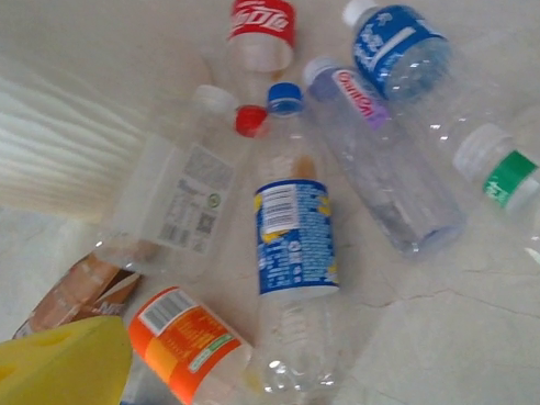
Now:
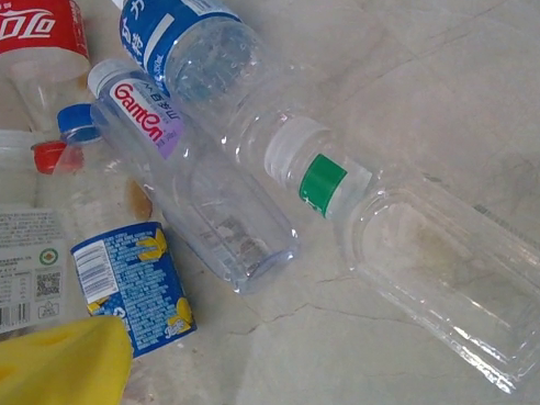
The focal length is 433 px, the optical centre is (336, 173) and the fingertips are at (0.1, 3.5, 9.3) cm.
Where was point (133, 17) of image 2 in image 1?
[377, 24]
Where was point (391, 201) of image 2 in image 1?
out of view
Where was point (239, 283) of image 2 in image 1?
[408, 247]
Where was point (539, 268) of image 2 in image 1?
out of view
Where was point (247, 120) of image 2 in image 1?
[446, 119]
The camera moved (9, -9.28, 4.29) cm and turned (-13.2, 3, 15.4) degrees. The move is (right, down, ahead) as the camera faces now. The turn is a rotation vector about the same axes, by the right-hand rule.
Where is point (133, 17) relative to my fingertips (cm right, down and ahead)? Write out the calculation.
Same point in image 1: (377, 24)
Lens distortion: small
With the camera's turn undone = (377, 24) rotated by (13.2, -3, -15.4) degrees = (298, -101)
Parallax in x = 298 - 133 = 165 px
Pixels from centre = 298 - 336 = -38 px
Depth = (focal length * move right - pixels from centre * move ahead) / parallax = (433 * 9 - (-38) * 4.29) / 165 = (3897 - (-163.02)) / 165 = 4060.02 / 165 = 24.6 cm
Right of the camera: about -11.7 cm
Down from the camera: about -9.0 cm
From the fingertips = (right, down, depth) - fingertips = (-11.7, -9.0, 24.6) - (0.1, 3.5, 9.3) = (-11.8, -12.5, 15.3) cm
Between the fingers? no
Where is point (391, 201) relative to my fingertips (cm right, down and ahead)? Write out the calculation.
Same point in image 1: out of view, so can't triangulate
Depth by eye: about 19.4 cm
Right of the camera = (x - centre x) * depth / focal length = (391 - 336) * 19.4 / 433 = 2.5 cm
Down from the camera = (y - centre y) * depth / focal length = (201 - 173) * 19.4 / 433 = 1.3 cm
From the fingertips = (right, down, depth) - fingertips = (2.5, 1.3, 19.4) - (0.1, 3.5, 9.3) = (2.4, -2.2, 10.1) cm
Between the fingers? no
